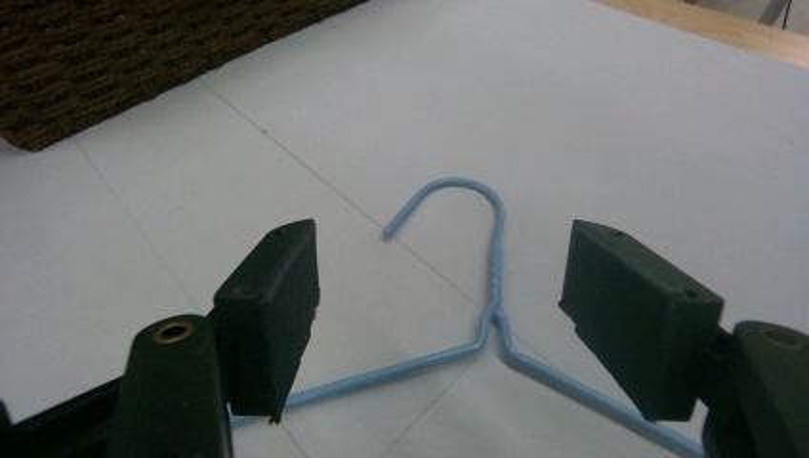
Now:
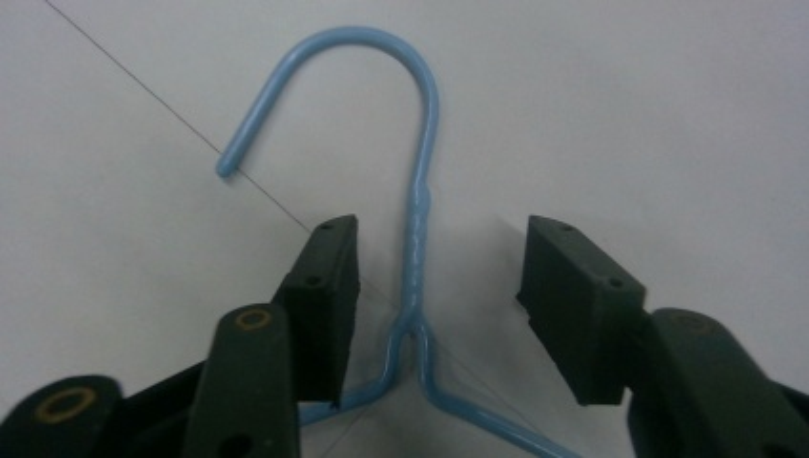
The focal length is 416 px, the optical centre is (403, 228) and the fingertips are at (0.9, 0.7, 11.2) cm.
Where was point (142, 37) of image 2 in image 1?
[348, 179]
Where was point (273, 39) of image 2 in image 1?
[416, 181]
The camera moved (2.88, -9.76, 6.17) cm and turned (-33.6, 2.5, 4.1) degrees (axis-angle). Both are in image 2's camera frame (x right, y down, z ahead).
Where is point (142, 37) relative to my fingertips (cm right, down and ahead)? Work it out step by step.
Match in image 1: (348, 179)
Lens distortion: small
Without the rotation = (348, 179) rotated by (33.6, -2.5, -4.1) degrees = (294, -120)
Parallax in y = -120 - 37 = -157 px
Pixels from centre = -120 - 228 = -348 px
Depth = (focal length * move down - pixels from centre * move ahead) / parallax = (416 * (-9.76) - (-348) * 6.17) / (-157) = (-4060.16 - (-2147.16)) / (-157) = -1913 / (-157) = 12.2 cm
Right of the camera ≈ -7.8 cm
Down from the camera ≈ -5.7 cm
Offset = (right, down, depth) - fingertips = (-7.8, -5.7, 12.2) - (0.9, 0.7, 11.2) = (-8.7, -6.4, 1.0) cm
Would closing now pinch that exact spot? no
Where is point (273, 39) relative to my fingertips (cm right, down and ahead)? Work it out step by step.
Match in image 1: (416, 181)
Lens distortion: small
Without the rotation = (416, 181) rotated by (33.6, -2.5, -4.1) degrees = (383, -122)
Parallax in y = -122 - 39 = -161 px
Pixels from centre = -122 - 228 = -350 px
Depth = (focal length * move down - pixels from centre * move ahead) / parallax = (416 * (-9.76) - (-350) * 6.17) / (-161) = (-4060.16 - (-2159.5)) / (-161) = -1900.66 / (-161) = 11.8 cm
Right of the camera = (x - centre x) * depth / focal length = (273 - 403) * 11.8 / 416 = -3.7 cm
Down from the camera = (y - centre y) * depth / focal length = (39 - 228) * 11.8 / 416 = -5.4 cm
Offset = (right, down, depth) - fingertips = (-3.7, -5.4, 11.8) - (0.9, 0.7, 11.2) = (-4.6, -6.1, 0.6) cm
Would closing now pinch that exact spot? no
